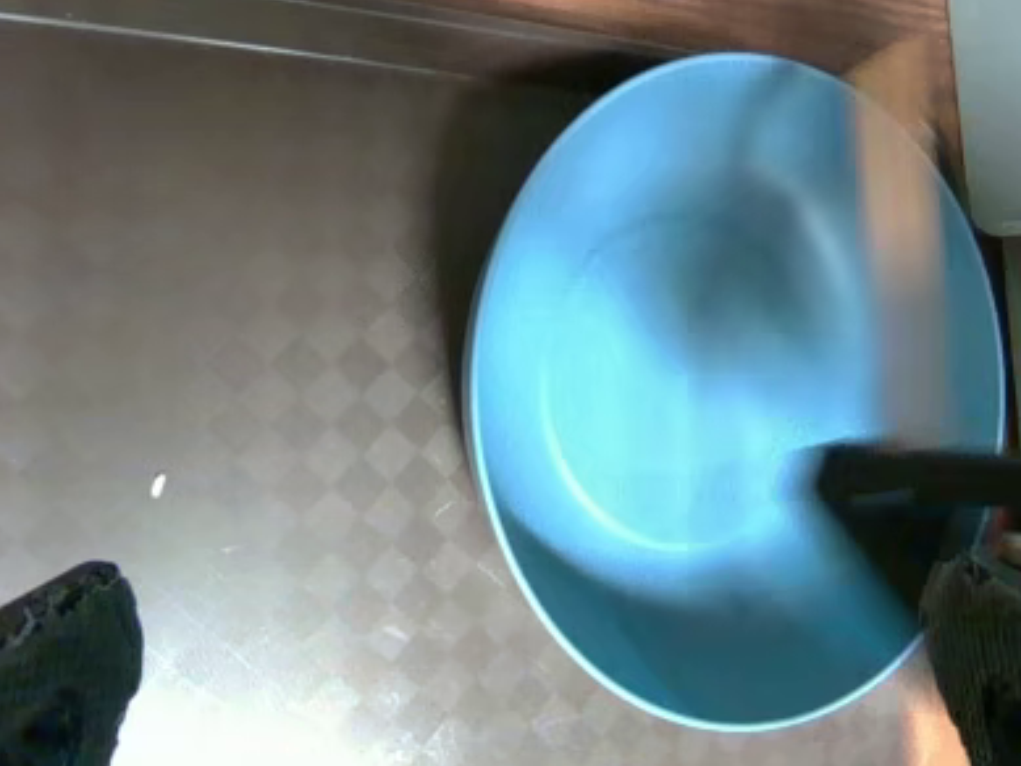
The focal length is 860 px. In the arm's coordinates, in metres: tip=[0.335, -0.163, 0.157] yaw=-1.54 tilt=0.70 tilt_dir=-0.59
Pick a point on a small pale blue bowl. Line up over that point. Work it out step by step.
Small pale blue bowl: at (673, 355)
Spot straight below the gripper: (267, 468)
Offset right in the picture ≈ 0.135 m
Offset up in the picture ≈ 0.035 m
Picture right, in the arm's axes = (cos(yaw), sin(yaw)) = (cos(-1.54), sin(-1.54)) = (0.031, -1.000)
Picture up, in the arm's axes = (-sin(yaw), cos(yaw)) = (1.000, 0.031)
Move = offset right · picture right + offset up · picture up = 0.135 · (0.031, -1.000) + 0.035 · (1.000, 0.031) = (0.039, -0.134) m
New position = tip + move = (0.335, -0.163) + (0.039, -0.134) = (0.374, -0.297) m
Distance to move = √(0.039² + (-0.134)²) = 0.140 m
Lined up before moving (within 0.02 m)? 0.140 ≥ 0.02, so no
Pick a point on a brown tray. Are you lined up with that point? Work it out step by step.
Brown tray: at (95, 192)
Spot straight below the gripper: (267, 468)
Offset right in the picture ≈ -0.049 m
Offset up in the picture ≈ 0.075 m
Picture right, in the arm's axes = (cos(yaw), sin(yaw)) = (cos(-1.54), sin(-1.54)) = (0.031, -1.000)
Picture up, in the arm's axes = (-sin(yaw), cos(yaw)) = (1.000, 0.031)
Move = offset right · picture right + offset up · picture up = -0.049 · (0.031, -1.000) + 0.075 · (1.000, 0.031) = (0.073, 0.051) m
New position = tip + move = (0.335, -0.163) + (0.073, 0.051) = (0.408, -0.112) m
Distance to move = √(0.073² + 0.051²) = 0.089 m
Lined up (within 0.02 m)? 0.089 ≥ 0.02, so no
